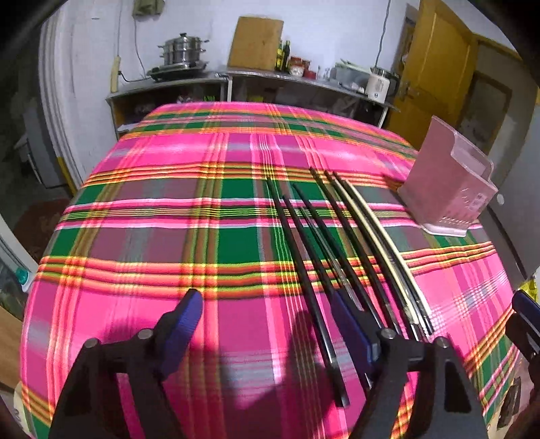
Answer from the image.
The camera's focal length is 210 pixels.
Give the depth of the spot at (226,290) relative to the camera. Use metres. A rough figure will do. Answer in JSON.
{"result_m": 0.15}
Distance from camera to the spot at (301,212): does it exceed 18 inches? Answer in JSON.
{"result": false}
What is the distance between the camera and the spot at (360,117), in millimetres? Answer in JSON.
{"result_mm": 1382}
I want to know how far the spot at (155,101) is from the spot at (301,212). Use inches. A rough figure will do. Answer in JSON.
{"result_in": 52}
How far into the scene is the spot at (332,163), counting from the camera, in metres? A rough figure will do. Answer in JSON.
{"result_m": 0.29}
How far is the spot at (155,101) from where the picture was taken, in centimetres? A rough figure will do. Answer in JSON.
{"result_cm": 95}
